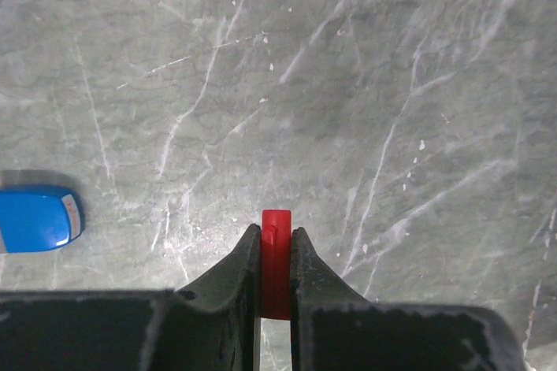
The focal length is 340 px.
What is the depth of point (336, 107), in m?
0.219
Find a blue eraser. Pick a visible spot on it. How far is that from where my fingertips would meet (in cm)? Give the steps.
Where the fingertips would meet: at (281, 231), depth ~ 14.9 cm
Blue eraser: at (32, 220), depth ~ 21.8 cm
Ahead = object depth - fingertip depth = 21.8 - 14.9 = 6.9 cm
Right of the fingertips ~ -16.4 cm
Down from the fingertips ~ 0.1 cm
Straight-line distance = sqrt(ahead**2 + right**2 + down**2) = sqrt(6.9**2 + (-16.4)**2 + 0.1**2) = 17.8 cm
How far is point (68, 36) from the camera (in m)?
0.204
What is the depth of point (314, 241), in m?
0.245
